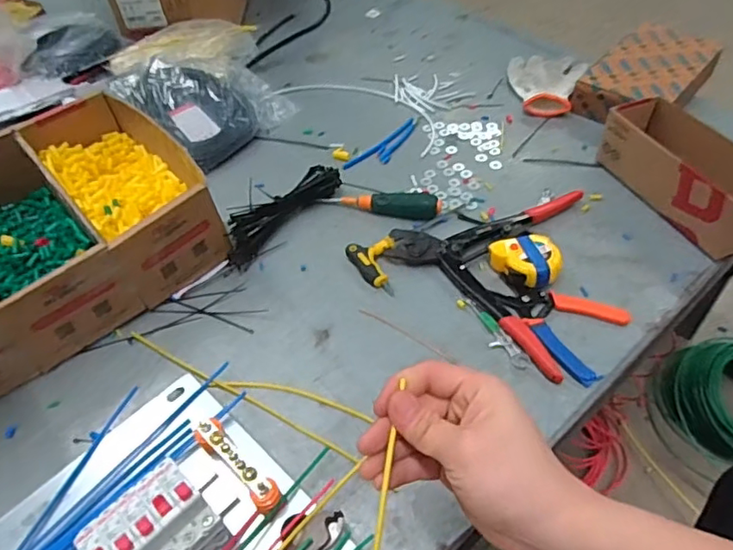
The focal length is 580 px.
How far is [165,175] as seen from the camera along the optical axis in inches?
30.43

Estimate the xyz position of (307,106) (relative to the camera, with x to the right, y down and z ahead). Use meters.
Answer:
(-0.099, -0.283, 0.972)

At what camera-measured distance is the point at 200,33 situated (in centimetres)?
107.7

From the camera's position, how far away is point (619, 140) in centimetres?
78.6

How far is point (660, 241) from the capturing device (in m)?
0.731

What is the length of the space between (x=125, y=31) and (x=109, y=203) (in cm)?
62.1

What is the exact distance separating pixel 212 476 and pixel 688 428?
0.833m

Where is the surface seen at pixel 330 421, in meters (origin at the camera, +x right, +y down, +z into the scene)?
(-0.036, 0.146, 0.577)

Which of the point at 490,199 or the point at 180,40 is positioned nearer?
the point at 490,199

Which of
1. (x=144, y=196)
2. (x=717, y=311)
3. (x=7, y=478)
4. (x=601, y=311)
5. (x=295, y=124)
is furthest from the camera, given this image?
(x=717, y=311)

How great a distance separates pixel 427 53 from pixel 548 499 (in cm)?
92.4

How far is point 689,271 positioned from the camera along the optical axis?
0.693 meters

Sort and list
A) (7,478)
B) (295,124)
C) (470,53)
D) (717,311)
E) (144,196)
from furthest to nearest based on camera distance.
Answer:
1. (717,311)
2. (470,53)
3. (295,124)
4. (144,196)
5. (7,478)

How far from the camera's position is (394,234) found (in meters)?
0.741

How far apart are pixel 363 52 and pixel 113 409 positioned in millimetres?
786

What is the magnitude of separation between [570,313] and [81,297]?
53.3 centimetres

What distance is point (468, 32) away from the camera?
112.6cm

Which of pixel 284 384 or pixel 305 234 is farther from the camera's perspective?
pixel 305 234

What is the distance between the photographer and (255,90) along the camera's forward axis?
979mm

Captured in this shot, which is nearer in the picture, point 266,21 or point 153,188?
point 153,188

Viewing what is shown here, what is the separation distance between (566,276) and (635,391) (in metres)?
0.519

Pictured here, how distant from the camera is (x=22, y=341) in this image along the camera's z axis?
59.4 centimetres

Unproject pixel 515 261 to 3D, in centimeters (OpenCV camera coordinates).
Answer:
(17.4, -1.6, 67.7)
